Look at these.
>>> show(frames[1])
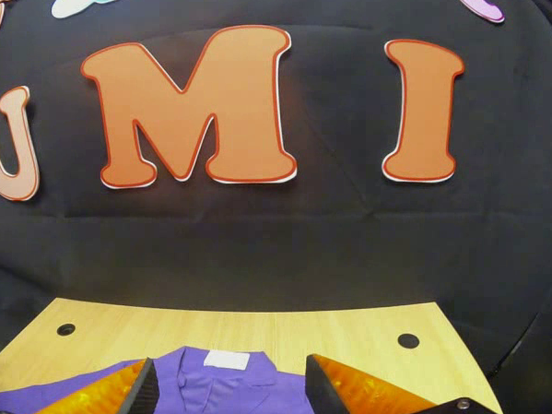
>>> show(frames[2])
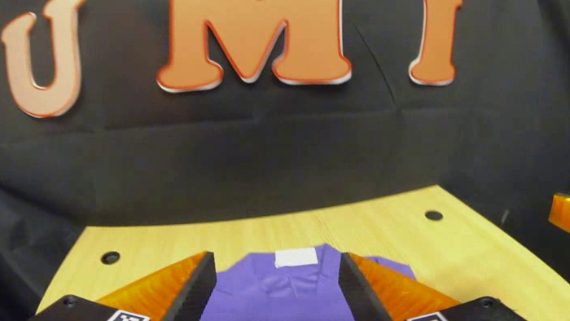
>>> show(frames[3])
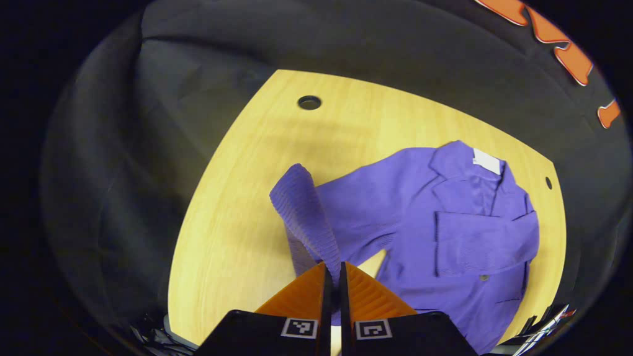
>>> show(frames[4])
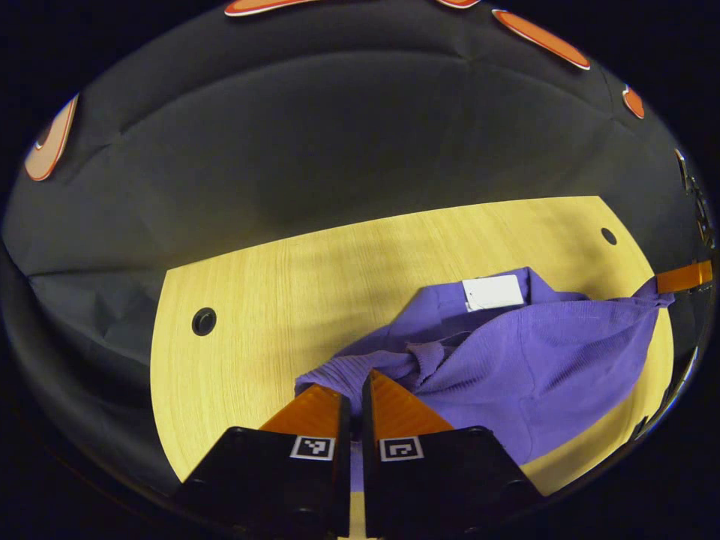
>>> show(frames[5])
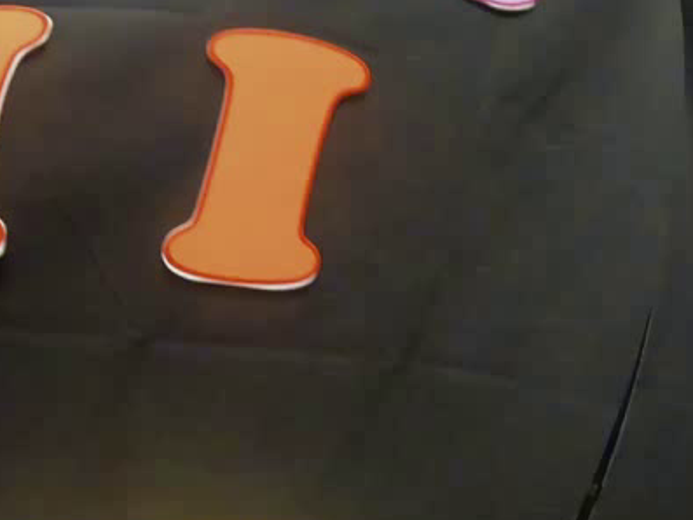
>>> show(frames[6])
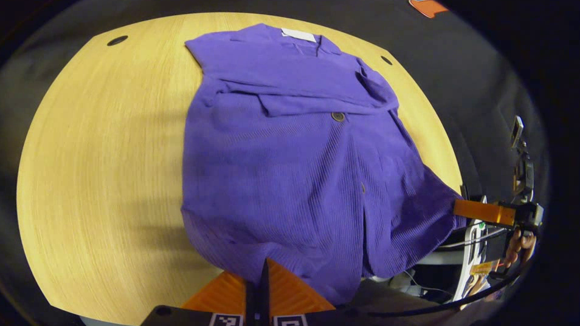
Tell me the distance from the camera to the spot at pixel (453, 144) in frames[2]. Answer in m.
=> 0.678
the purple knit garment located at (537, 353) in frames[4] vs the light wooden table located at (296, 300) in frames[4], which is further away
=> light wooden table
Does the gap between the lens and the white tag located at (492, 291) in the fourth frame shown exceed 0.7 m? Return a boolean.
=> false
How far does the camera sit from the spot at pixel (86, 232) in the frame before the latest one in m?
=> 0.510
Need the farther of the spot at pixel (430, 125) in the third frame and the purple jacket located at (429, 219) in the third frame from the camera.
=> spot at pixel (430, 125) in the third frame
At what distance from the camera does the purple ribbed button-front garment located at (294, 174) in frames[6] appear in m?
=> 0.238
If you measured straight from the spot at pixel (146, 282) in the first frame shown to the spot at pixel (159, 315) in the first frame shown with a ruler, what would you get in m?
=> 0.115
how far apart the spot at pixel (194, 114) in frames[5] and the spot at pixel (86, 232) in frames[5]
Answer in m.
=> 0.166
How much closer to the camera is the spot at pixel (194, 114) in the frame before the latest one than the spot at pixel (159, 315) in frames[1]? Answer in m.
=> 0.145
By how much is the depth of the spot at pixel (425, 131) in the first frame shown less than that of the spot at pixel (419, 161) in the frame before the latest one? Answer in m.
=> 0.132
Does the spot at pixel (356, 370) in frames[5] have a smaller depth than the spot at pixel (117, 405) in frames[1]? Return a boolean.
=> false
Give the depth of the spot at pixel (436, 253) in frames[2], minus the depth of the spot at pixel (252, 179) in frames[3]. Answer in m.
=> 0.155
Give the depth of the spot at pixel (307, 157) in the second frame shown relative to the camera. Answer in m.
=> 0.617
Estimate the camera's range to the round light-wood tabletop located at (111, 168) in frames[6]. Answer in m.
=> 0.162
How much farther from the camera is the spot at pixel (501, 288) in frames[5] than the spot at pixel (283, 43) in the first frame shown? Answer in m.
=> 0.266
